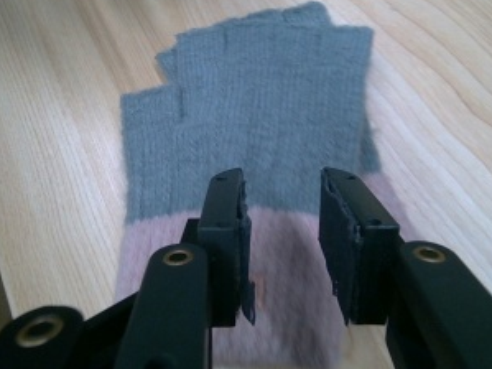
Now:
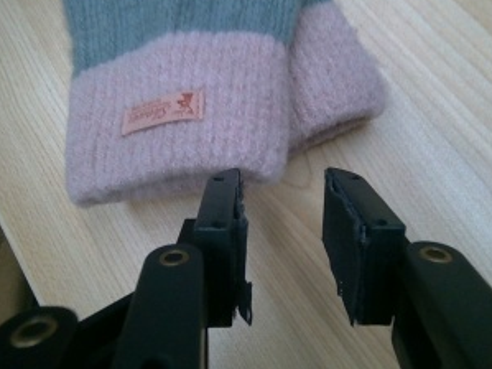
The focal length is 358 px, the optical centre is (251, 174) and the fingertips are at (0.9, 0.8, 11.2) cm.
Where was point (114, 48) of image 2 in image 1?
[170, 200]
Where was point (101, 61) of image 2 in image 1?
[156, 213]
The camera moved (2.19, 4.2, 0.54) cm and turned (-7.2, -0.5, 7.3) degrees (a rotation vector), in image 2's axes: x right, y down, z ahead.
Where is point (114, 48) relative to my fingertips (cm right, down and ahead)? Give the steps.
Match in image 1: (170, 200)
Lens distortion: small
Corrected for the turn = (170, 200) rotated by (7.2, 0.5, -7.3) degrees = (175, 165)
Parallax in y = 165 - 48 = 117 px
Pixels from centre = 165 - 174 = -9 px
Depth = (focal length * move down - pixels from centre * move ahead) / parallax = (358 * 4.2 - (-9) * 0.54) / 117 = (1503.6 - (-4.86)) / 117 = 1508.46 / 117 = 12.9 cm
Right of the camera = (x - centre x) * depth / focal length = (114 - 251) * 12.9 / 358 = -4.9 cm
Down from the camera = (y - centre y) * depth / focal length = (48 - 174) * 12.9 / 358 = -4.5 cm
From the fingertips = (right, down, depth) - fingertips = (-4.9, -4.5, 12.9) - (0.9, 0.8, 11.2) = (-5.8, -5.3, 1.7) cm
Between the fingers? no
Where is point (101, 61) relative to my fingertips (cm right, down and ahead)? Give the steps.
Match in image 1: (156, 213)
Lens distortion: small
Corrected for the turn = (156, 213) rotated by (7.2, 0.5, -7.3) degrees = (163, 179)
Parallax in y = 179 - 61 = 118 px
Pixels from centre = 179 - 174 = 5 px
Depth = (focal length * move down - pixels from centre * move ahead) / parallax = (358 * 4.2 - 5 * 0.54) / 118 = (1503.6 - 2.7) / 118 = 1500.9 / 118 = 12.7 cm
Right of the camera = (x - centre x) * depth / focal length = (101 - 251) * 12.7 / 358 = -5.3 cm
Down from the camera = (y - centre y) * depth / focal length = (61 - 174) * 12.7 / 358 = -4.0 cm
From the fingertips = (right, down, depth) - fingertips = (-5.3, -4.0, 12.7) - (0.9, 0.8, 11.2) = (-6.2, -4.8, 1.5) cm
Between the fingers? no
